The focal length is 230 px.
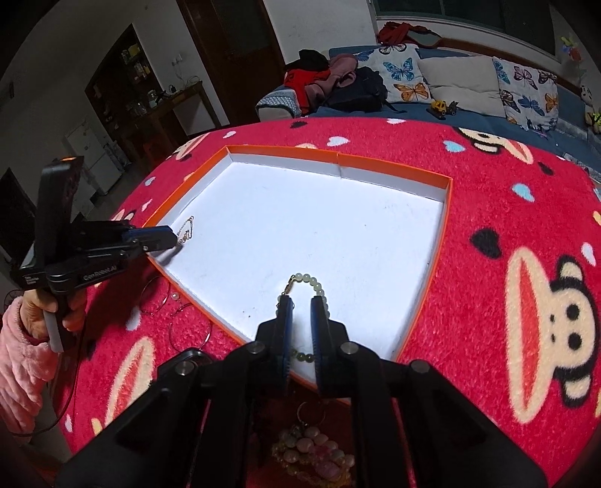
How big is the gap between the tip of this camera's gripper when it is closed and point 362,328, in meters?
0.045

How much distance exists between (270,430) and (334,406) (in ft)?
0.151

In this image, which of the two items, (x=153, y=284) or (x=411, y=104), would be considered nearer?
(x=153, y=284)

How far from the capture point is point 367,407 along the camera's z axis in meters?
0.051

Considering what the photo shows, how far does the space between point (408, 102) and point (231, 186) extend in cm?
134.6

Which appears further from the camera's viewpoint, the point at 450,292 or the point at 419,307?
the point at 450,292

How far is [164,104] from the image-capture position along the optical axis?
63.48 inches

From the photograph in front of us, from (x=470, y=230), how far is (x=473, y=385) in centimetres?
12.9

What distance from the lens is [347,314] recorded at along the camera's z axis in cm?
15.0

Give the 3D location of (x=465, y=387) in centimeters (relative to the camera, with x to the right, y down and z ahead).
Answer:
(10.5, 9.1, 9.8)

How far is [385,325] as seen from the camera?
13.8 cm

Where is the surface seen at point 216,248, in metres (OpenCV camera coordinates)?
(-0.086, 0.003, 0.222)

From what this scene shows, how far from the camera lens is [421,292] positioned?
5.46 inches

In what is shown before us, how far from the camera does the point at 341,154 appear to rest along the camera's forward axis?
218mm

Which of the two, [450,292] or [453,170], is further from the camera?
[453,170]

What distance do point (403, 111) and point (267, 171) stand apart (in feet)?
3.804

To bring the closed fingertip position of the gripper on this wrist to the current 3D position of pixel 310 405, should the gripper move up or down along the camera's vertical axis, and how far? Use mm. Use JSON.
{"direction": "down", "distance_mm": 66}

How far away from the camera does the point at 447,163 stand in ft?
0.714

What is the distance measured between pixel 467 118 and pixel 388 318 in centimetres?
135.8

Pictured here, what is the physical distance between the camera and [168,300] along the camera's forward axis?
0.653 feet

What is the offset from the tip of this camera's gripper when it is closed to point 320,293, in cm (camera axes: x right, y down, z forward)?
(1.2, -0.2, 3.4)

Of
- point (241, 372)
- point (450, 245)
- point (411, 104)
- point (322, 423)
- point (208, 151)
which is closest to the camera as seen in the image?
point (241, 372)

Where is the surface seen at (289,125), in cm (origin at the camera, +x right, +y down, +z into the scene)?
(-2.2, -21.6, 37.7)

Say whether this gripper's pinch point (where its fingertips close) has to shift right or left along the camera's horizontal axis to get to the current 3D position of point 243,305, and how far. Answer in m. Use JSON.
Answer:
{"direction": "left", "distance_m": 0.047}

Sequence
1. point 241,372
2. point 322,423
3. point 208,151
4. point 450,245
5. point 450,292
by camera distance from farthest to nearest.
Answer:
1. point 208,151
2. point 450,245
3. point 450,292
4. point 322,423
5. point 241,372

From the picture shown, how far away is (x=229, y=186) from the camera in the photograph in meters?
0.287

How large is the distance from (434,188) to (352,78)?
133.6 centimetres
